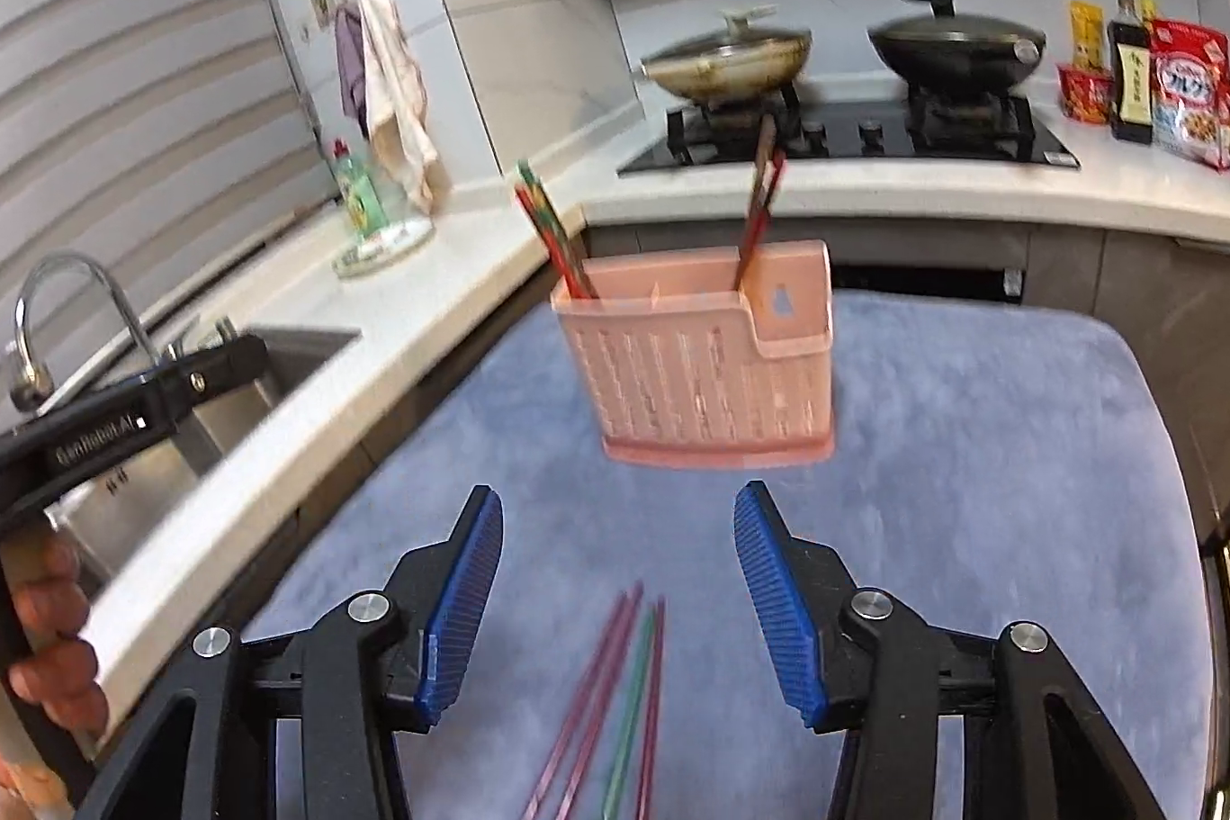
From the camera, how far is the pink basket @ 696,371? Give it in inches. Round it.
15in
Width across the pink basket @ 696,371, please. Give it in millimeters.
176mm
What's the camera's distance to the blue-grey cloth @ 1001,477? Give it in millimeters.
328mm
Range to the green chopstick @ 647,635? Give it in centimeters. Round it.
32cm
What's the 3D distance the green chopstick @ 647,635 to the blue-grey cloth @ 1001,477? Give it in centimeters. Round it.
27cm
